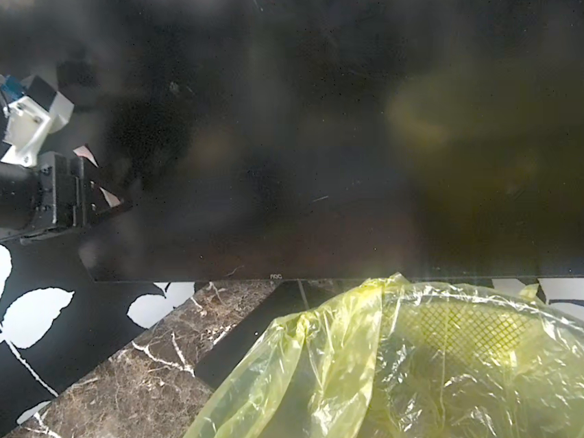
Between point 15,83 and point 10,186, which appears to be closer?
point 10,186

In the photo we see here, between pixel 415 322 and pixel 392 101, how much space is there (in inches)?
6.12

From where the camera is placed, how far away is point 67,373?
0.747 meters

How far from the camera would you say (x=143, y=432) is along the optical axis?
60.3cm

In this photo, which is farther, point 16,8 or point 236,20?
point 16,8

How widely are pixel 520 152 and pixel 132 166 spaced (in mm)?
354

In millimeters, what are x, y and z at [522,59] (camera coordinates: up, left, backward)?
(95, -147, -296)

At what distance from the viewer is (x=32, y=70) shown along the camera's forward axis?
0.443 meters

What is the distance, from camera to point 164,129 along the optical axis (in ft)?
1.420

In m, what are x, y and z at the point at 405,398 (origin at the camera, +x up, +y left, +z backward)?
(-0.103, -0.069, -0.283)

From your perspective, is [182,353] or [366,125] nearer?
[366,125]

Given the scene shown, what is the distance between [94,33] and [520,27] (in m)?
0.339

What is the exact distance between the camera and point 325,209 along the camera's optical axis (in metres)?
0.419

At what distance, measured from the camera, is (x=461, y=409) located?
11.37 inches

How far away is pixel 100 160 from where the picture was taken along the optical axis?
48.1 cm

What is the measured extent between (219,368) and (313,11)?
1.559 ft

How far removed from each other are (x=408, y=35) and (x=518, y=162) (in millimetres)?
115

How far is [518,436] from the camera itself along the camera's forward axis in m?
0.269

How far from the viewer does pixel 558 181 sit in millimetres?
327

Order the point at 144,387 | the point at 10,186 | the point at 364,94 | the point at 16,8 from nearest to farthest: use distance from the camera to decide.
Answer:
the point at 364,94
the point at 10,186
the point at 16,8
the point at 144,387

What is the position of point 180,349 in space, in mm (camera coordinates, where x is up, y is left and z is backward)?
(-188, 172, -712)

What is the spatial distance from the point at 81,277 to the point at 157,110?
1.370 feet

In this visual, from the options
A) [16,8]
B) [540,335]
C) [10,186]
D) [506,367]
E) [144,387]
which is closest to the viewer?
[540,335]
